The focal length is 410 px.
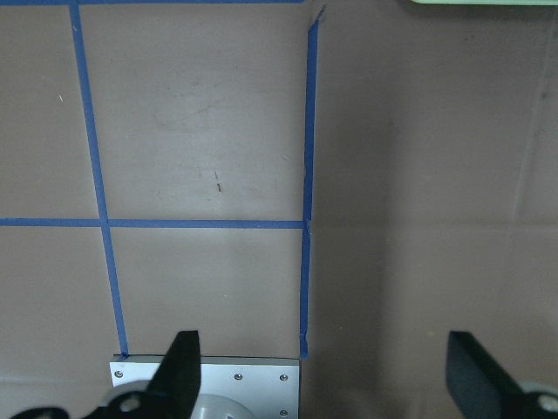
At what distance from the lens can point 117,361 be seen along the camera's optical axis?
1.825 ft

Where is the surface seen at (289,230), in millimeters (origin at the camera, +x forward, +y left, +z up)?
(492, -3, -27)

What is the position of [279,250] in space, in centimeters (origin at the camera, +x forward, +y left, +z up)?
(50.2, 0.8, -5.2)

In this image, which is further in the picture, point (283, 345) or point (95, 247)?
point (283, 345)

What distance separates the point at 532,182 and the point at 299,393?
1.321 ft

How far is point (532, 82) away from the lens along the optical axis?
0.428 m

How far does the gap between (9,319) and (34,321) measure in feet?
0.114

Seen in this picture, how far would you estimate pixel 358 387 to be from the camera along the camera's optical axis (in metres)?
0.570

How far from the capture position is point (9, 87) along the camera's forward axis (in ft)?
1.442

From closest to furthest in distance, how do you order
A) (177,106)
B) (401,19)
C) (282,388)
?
(401,19)
(177,106)
(282,388)

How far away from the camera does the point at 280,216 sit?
486 millimetres

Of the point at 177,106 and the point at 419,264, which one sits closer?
the point at 177,106

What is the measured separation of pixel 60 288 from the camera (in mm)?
526

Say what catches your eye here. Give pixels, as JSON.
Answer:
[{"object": "tray", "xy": [489, 3]}]

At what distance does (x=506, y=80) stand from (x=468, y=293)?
25.8cm

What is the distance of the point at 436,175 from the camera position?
46.5 cm

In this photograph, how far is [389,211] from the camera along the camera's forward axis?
1.580 feet

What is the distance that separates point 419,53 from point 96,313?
0.505 meters
